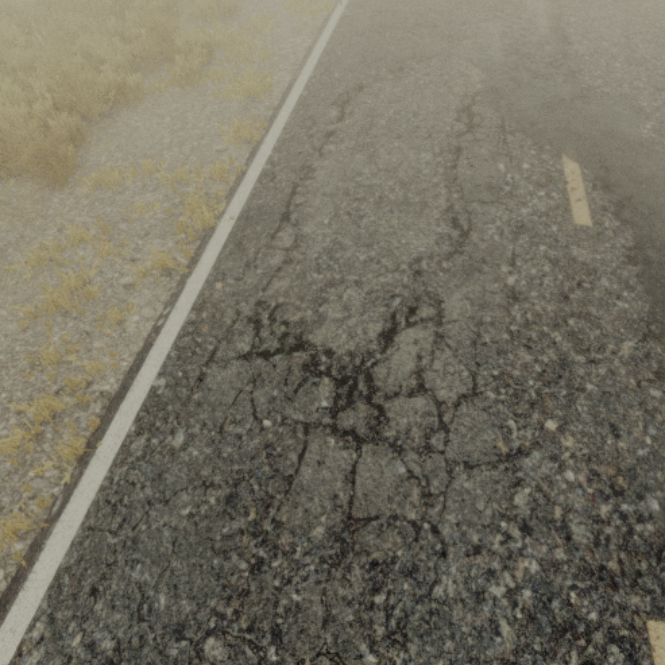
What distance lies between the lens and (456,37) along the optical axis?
7.36 metres

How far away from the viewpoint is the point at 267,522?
2704 mm

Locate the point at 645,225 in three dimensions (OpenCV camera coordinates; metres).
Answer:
(3.15, -1.06, 4.22)

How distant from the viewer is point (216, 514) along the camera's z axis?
109 inches

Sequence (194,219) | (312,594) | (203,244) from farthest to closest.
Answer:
(194,219) > (203,244) > (312,594)

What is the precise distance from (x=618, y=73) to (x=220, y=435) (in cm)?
742

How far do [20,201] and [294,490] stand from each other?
501 centimetres

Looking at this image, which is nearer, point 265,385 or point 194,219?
point 265,385

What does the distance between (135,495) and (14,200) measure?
440 cm

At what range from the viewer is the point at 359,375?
3347 millimetres

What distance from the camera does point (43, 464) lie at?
3.29 metres

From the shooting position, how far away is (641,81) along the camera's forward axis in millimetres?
6155

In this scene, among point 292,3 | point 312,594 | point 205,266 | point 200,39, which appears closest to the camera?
point 312,594

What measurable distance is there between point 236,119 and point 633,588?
6.40m

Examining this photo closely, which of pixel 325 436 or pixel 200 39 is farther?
pixel 200 39

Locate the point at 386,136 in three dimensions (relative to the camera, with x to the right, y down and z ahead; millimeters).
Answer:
(695, -2411, 5568)

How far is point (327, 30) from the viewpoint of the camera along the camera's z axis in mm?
8026

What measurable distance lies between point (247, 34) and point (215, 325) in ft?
22.8

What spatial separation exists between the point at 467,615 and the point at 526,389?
1.62 metres

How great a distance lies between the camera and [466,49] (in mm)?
7041

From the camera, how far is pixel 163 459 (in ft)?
10.1

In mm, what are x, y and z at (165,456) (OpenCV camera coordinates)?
(-1177, 894, 3091)

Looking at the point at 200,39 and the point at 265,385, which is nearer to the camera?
the point at 265,385
